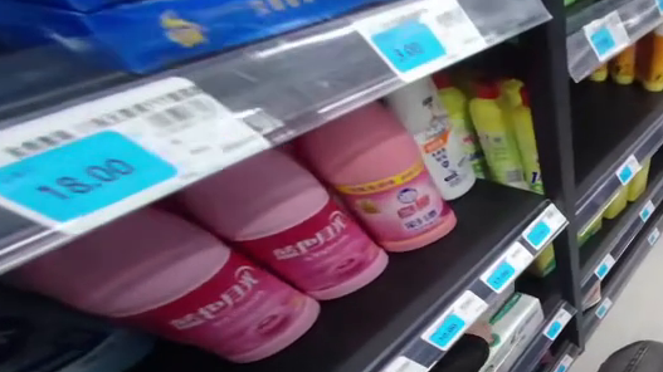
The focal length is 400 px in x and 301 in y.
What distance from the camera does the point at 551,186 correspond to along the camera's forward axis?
18.83 inches

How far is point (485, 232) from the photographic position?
0.523 metres

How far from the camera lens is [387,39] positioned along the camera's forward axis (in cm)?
27.5

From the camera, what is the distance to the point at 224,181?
406 mm

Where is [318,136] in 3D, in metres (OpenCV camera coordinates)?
(-0.010, -0.053, 0.431)

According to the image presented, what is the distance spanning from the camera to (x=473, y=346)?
0.478 meters

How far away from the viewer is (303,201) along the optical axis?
422 mm

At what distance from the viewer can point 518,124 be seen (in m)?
0.484

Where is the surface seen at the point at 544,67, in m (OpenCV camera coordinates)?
(0.158, -0.146, 0.369)

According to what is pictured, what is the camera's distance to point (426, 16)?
289 millimetres

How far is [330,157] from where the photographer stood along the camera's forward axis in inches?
16.90
